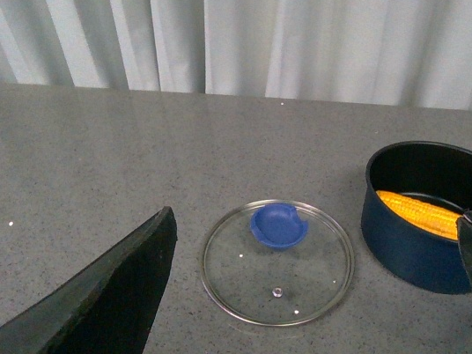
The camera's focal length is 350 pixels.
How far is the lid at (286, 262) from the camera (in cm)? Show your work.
True span ≈ 16.5 cm
Edges: (201, 262), (353, 262)
Apparent span = 353 - 201 = 152 px
Distance = focal length × true span / apparent span = 350 × 16.5 / 152 = 38.0 cm
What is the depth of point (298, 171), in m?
0.530
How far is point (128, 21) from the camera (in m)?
0.660
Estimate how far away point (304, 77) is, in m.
0.732
